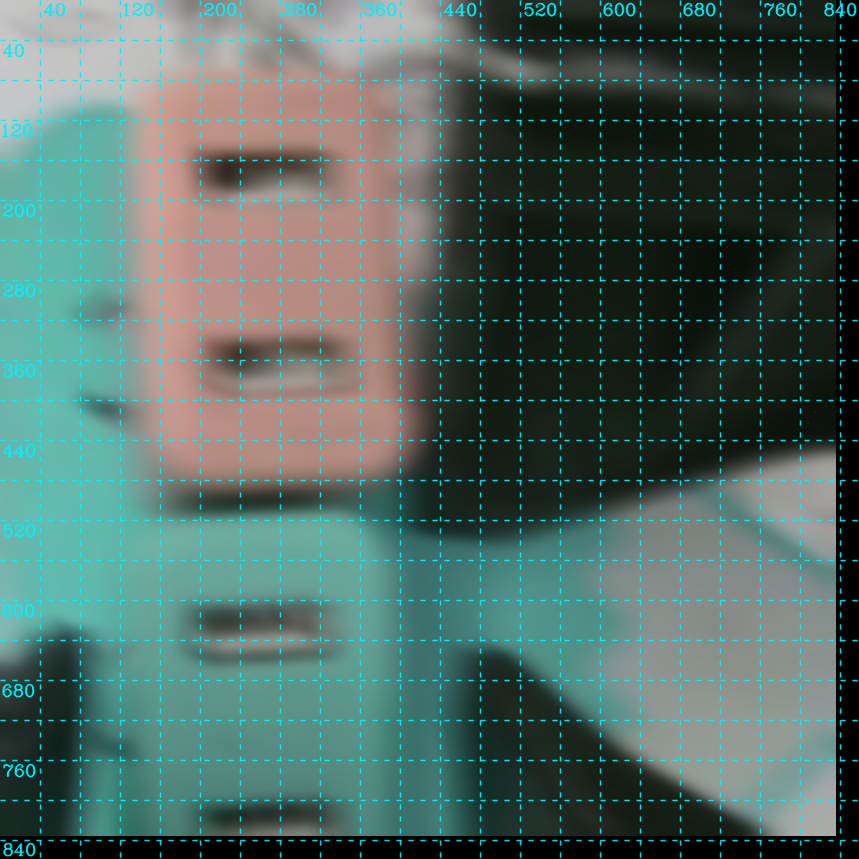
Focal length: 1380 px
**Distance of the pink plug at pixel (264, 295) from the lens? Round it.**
5 inches.

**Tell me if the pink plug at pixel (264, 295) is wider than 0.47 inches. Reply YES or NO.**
YES.

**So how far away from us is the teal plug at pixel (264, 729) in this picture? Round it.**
5 inches.

